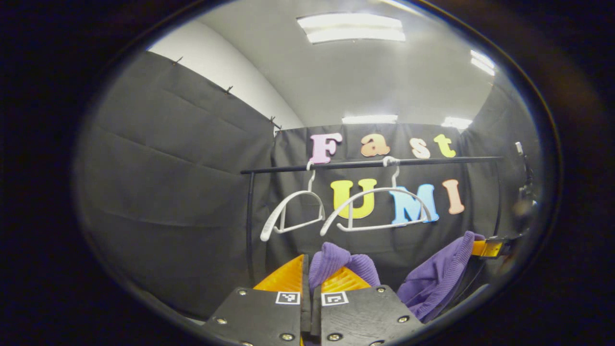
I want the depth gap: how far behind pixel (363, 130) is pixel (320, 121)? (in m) By about 1.99 meters.
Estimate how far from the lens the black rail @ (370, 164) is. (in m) Around 0.40 meters.
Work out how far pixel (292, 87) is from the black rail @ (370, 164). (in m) 2.53 meters
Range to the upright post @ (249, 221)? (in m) Looks like 0.52 meters.
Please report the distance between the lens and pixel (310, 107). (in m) Looks like 2.77 meters.
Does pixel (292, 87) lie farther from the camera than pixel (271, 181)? Yes.
